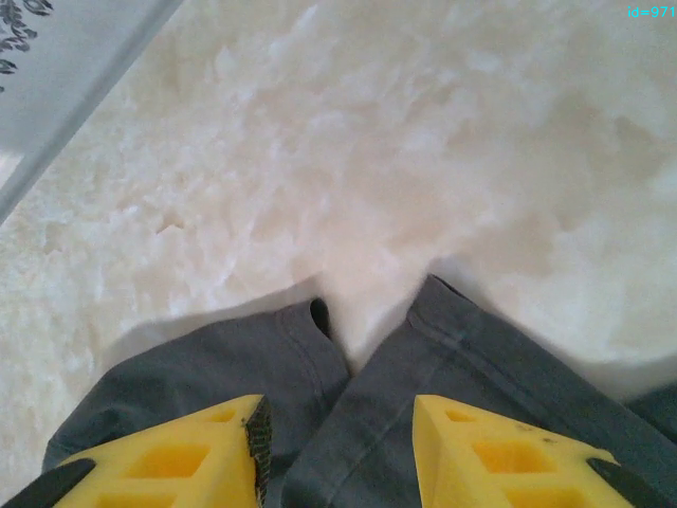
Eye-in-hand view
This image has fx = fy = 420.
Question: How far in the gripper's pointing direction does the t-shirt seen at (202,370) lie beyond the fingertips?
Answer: Around 111mm.

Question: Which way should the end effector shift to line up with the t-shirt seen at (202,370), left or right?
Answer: Left.

